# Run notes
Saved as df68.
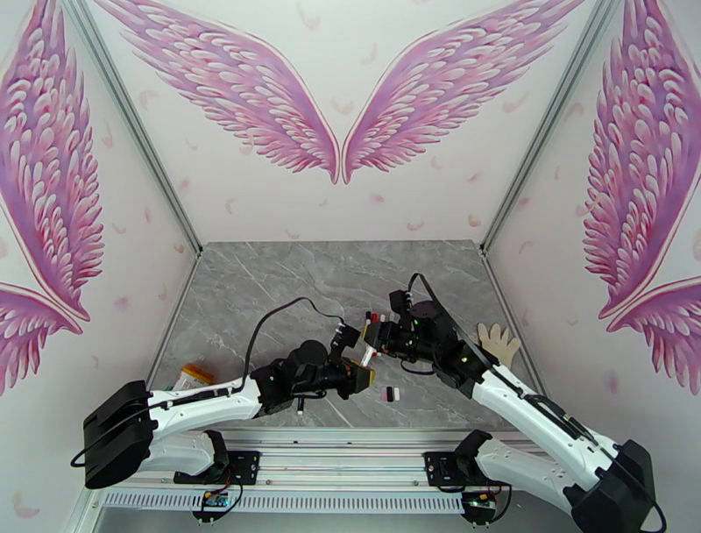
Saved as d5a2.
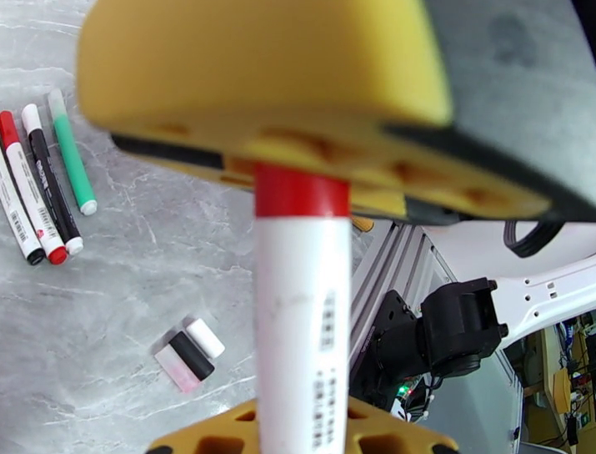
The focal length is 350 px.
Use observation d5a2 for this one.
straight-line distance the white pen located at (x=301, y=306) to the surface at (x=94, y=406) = 0.21 meters
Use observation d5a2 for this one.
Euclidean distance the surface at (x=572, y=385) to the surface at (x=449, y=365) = 2.20 meters
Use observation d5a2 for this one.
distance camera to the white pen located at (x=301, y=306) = 0.05 meters
